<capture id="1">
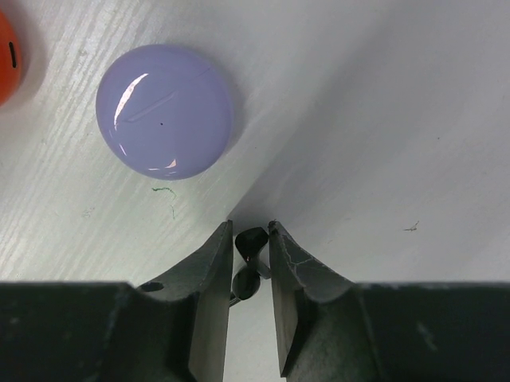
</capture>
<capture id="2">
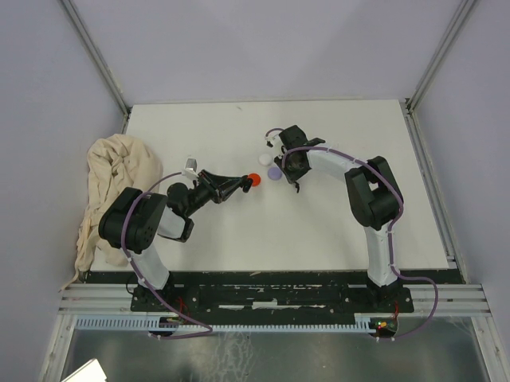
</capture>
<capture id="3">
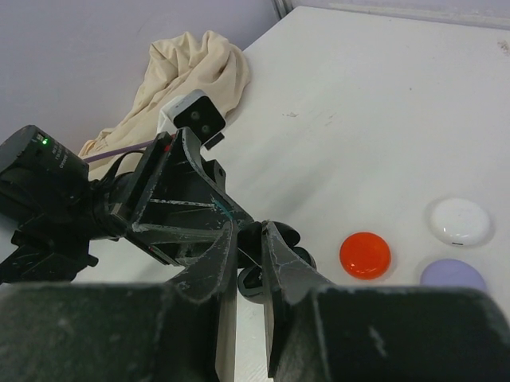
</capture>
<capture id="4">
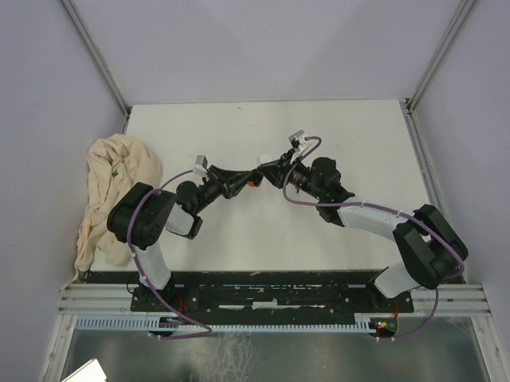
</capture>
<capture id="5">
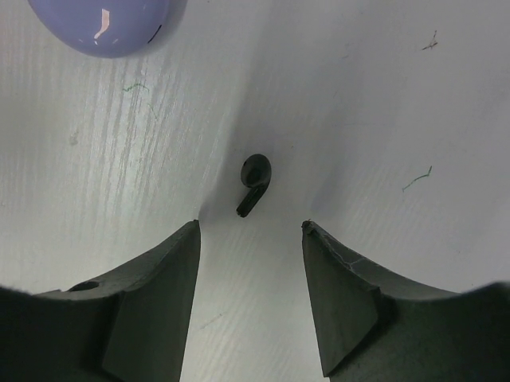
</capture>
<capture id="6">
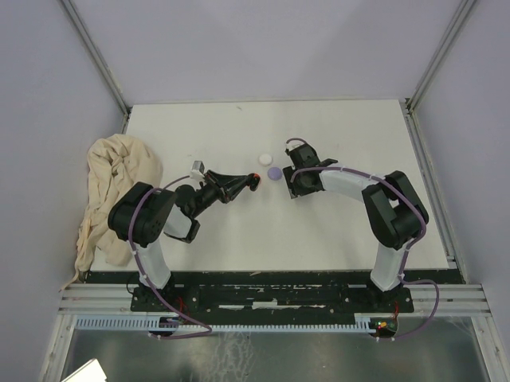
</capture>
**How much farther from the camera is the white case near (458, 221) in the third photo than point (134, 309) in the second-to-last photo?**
22.1 centimeters

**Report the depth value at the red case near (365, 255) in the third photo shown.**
roughly 30.4 centimeters

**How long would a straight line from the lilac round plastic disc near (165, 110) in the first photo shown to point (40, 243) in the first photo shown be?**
roughly 10.1 centimeters

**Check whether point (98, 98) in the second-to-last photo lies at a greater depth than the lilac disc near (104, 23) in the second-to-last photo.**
yes

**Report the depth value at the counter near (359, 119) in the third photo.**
roughly 43.6 centimeters

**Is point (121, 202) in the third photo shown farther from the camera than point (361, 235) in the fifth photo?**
yes

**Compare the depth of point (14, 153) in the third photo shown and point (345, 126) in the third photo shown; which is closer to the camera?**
point (14, 153) in the third photo shown

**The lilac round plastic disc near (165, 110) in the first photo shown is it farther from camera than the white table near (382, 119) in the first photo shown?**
no

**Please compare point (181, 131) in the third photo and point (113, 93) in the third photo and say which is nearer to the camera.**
point (181, 131) in the third photo

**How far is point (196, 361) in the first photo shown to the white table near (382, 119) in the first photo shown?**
roughly 11.7 centimeters

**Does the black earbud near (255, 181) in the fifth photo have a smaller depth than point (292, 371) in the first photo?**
no

